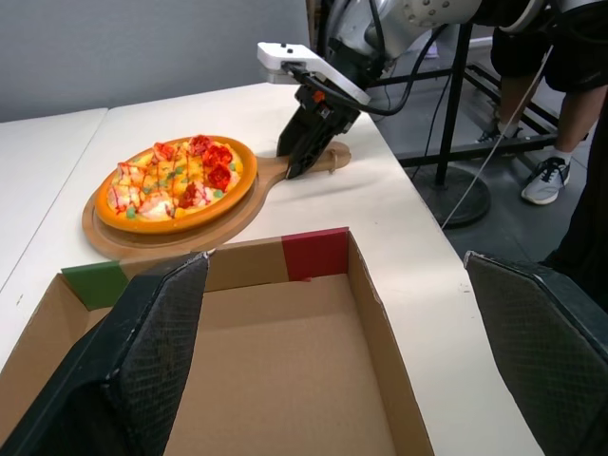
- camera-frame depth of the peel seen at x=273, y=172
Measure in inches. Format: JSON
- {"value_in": 15.9}
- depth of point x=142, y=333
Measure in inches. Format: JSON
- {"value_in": 2.5}
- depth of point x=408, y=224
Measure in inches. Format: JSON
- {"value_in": 13.5}
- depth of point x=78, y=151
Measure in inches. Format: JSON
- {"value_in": 20.4}
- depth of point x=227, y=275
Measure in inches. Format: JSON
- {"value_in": 11.3}
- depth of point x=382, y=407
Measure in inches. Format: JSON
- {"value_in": 8.7}
